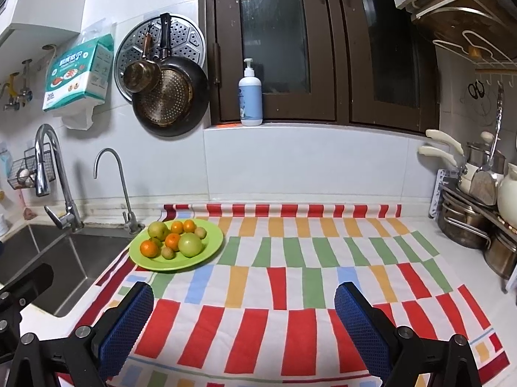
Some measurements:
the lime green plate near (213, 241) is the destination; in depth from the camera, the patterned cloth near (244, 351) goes farther
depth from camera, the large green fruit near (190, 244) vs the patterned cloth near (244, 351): farther
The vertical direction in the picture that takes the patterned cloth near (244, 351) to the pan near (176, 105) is up.
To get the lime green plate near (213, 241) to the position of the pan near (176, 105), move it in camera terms 10.3 cm left, 33.5 cm up and 1.0 cm forward.
